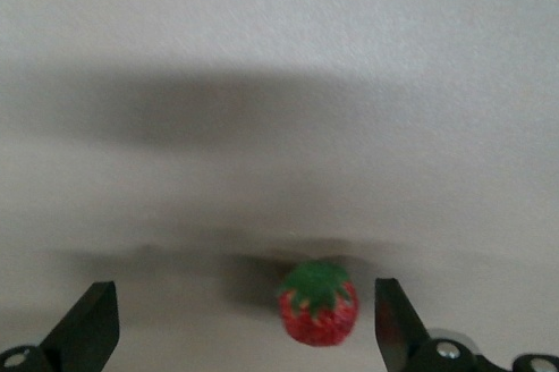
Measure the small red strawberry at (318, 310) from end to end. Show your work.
True span ≈ 3.0 cm
Edge pixels: (318, 261), (318, 345)
Apparent span = 345 - 261 = 84 px
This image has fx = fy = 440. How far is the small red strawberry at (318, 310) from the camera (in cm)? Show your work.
Distance = focal length × true span / apparent span = 440 × 3.0 / 84 = 15.7 cm
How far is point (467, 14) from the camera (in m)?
0.166
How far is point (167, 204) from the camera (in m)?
0.176
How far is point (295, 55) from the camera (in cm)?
16.8
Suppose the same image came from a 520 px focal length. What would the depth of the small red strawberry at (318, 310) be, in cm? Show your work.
Distance = focal length × true span / apparent span = 520 × 3.0 / 84 = 18.6 cm
